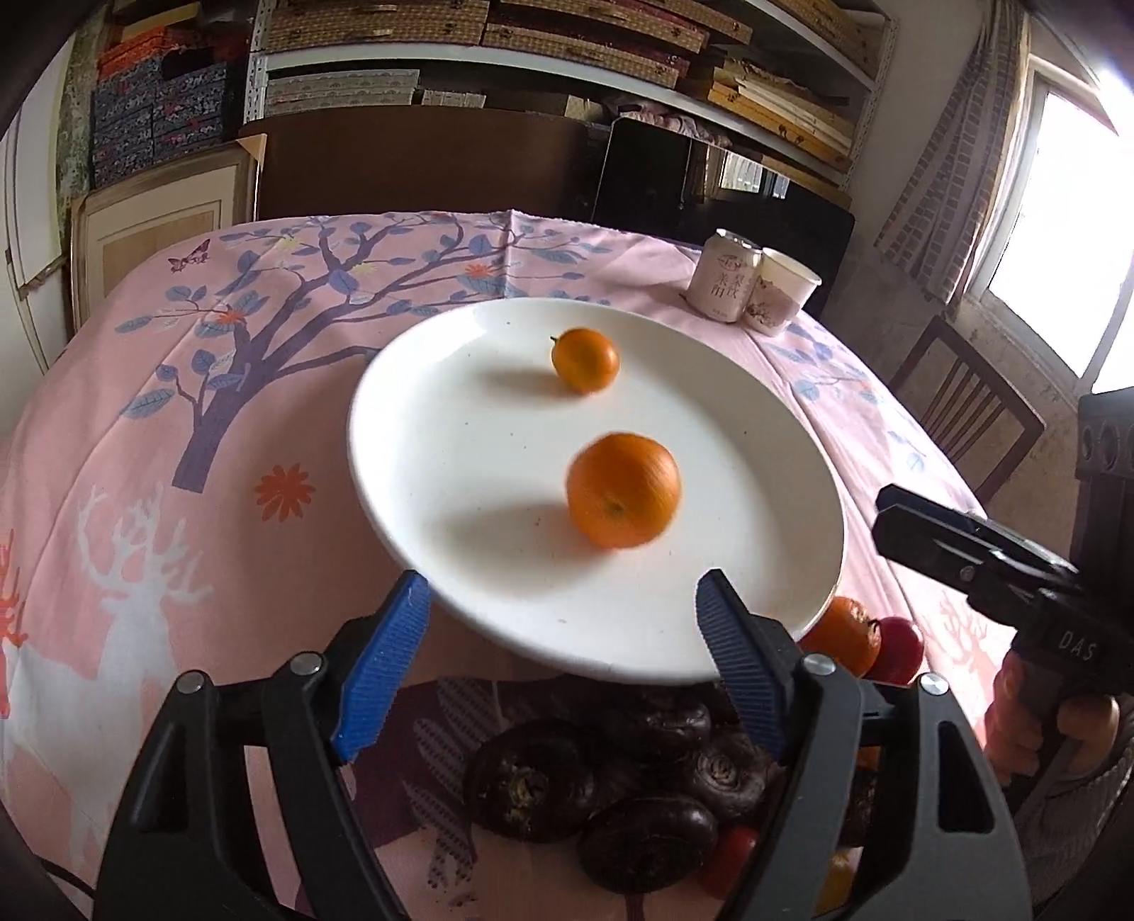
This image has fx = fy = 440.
Looking through the camera, the smooth orange fruit @ (624,484) is about 0.160 m away.
The smooth orange fruit @ (624,484) has a width of 0.045 m.
A straight line from the dark round fruit @ (529,781) to the pink cotton cloth @ (218,391) would be 0.263 m long.
